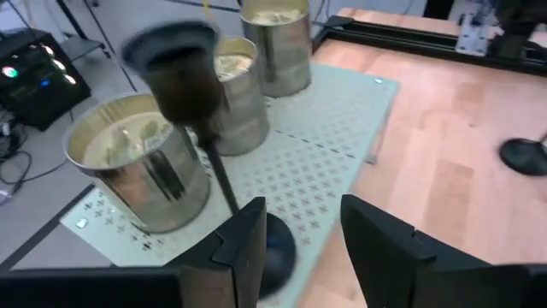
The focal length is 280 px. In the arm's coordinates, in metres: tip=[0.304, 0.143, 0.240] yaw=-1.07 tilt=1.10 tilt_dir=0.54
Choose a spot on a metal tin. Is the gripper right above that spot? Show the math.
Metal tin: at (156, 187)
Spot straight below the gripper: (302, 295)
Offset right in the picture ≈ -0.097 m
Offset up in the picture ≈ 0.056 m
Picture right, in the arm's axes = (cos(yaw), sin(yaw)) = (cos(-1.07), sin(-1.07)) = (0.480, -0.877)
Picture up, in the arm's axes = (-sin(yaw), cos(yaw)) = (0.877, 0.480)
Move = offset right × picture right + offset up × picture up = -0.097 × (0.480, -0.877) + 0.056 × (0.877, 0.480) = (0.003, 0.112) m
Goal = tip + move = (0.304, 0.143) + (0.003, 0.112) = (0.307, 0.255) m
Distance to move = √(0.003² + 0.112²) = 0.112 m
Lined up (within 0.02 m)? 0.112 ≥ 0.02, so no
